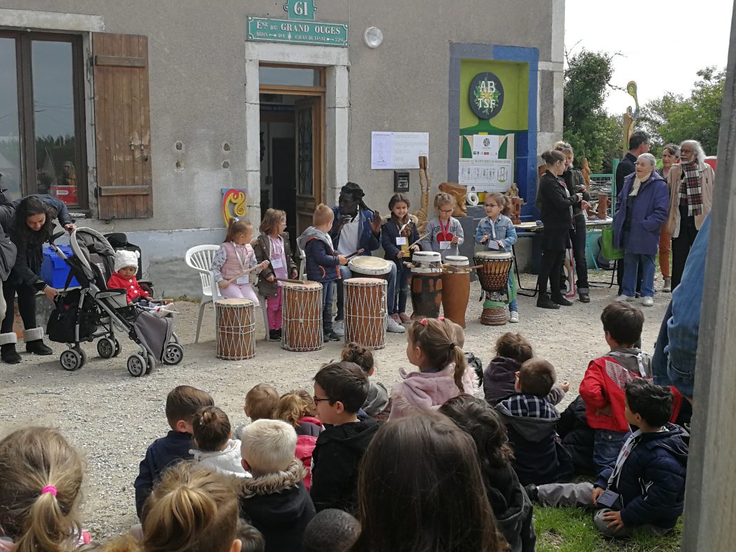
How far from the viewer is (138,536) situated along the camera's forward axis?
268 centimetres

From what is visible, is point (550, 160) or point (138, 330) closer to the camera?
point (138, 330)

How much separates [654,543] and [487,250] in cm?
501

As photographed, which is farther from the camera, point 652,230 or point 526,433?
point 652,230

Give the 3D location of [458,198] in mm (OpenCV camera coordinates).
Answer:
(1073, -936, 9982)

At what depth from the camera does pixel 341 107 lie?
9.33m

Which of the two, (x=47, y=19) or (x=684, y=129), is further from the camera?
(x=684, y=129)

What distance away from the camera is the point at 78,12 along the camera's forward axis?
7655 millimetres

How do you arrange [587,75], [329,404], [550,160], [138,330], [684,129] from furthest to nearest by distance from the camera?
[684,129]
[587,75]
[550,160]
[138,330]
[329,404]

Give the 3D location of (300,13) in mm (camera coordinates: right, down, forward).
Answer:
(-742, -2881, 8960)

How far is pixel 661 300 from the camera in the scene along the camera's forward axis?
31.5 ft

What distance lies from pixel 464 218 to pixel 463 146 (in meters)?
0.97

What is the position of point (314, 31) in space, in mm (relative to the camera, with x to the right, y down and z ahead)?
(-593, -2710, 9047)

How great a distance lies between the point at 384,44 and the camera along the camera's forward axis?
958cm

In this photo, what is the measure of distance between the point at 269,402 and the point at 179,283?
16.6ft

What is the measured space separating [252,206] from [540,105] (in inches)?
169

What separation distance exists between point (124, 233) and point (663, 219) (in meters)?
5.49

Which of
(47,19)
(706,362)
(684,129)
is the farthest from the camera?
(684,129)

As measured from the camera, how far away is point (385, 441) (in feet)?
5.75

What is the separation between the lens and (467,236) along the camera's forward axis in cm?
1030

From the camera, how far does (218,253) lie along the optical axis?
7.07m

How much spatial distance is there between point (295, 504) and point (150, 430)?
2.37m

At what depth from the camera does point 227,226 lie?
28.4 feet
